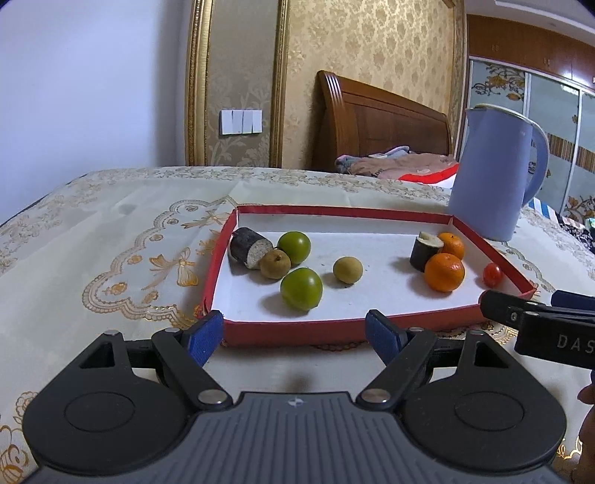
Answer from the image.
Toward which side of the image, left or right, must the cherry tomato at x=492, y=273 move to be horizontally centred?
left
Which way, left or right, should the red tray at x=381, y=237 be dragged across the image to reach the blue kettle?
right
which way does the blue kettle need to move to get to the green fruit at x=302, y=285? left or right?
left
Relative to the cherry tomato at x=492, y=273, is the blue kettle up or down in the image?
up
